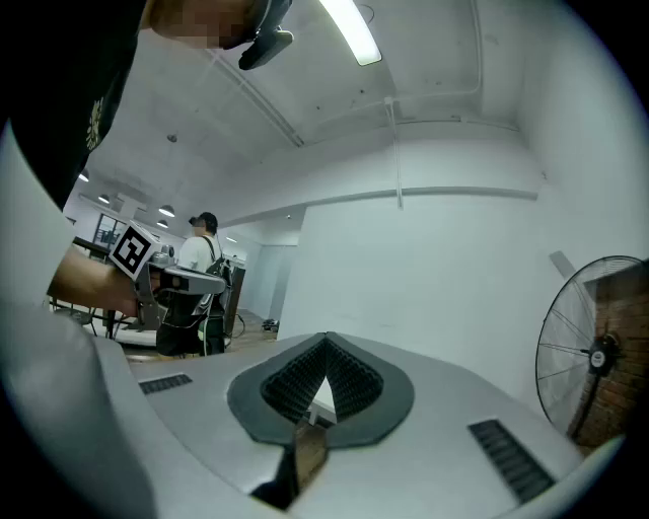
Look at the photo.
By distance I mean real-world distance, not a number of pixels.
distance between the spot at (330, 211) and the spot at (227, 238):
14.2 feet
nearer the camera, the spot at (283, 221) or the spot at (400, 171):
the spot at (400, 171)
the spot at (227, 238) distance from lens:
14.7 feet
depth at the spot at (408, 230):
3.6 feet
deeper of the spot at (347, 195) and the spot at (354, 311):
the spot at (347, 195)
